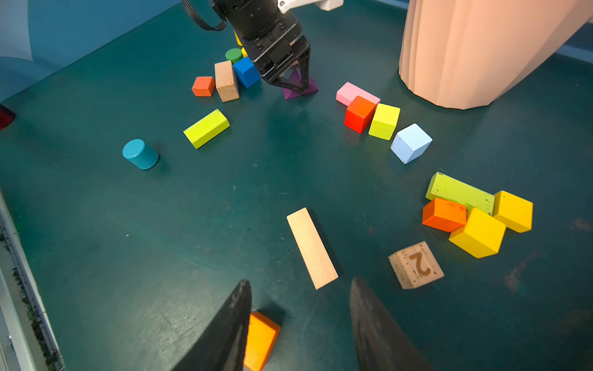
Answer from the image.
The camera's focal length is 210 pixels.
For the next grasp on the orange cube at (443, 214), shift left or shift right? Pretty sure it's right.
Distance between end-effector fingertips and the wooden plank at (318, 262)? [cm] I'd put it at 12.4 cm.
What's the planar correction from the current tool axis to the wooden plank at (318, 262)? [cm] Move 2.1 cm to the right and 8.2 cm down.
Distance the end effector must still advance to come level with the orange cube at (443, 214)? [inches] Looks like 4.4 in.
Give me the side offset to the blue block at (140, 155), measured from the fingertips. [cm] 21.3 cm to the left.
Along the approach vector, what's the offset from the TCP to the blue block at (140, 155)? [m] Around 0.197 m to go.
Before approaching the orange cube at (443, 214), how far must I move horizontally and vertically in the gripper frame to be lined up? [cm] The sideways and vertical offset from the gripper's axis to the orange cube at (443, 214) is 14.9 cm to the right and 4.1 cm down.
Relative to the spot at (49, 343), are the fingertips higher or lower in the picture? In the picture, the fingertips appear higher than the spot at (49, 343).
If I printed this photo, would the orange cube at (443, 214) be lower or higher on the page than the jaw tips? In the photo, the orange cube at (443, 214) appears higher than the jaw tips.
